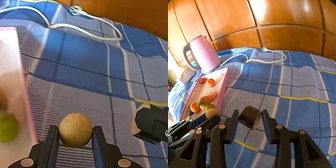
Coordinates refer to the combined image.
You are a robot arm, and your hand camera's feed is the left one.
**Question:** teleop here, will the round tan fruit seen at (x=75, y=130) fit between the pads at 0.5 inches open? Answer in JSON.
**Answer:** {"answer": false}

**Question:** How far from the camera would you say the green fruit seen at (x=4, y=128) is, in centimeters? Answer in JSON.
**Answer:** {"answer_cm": 15.2}

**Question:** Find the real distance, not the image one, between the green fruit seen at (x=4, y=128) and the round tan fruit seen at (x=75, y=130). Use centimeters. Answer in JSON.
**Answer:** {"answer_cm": 8.1}

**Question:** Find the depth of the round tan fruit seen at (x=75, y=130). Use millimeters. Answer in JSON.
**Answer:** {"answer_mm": 111}

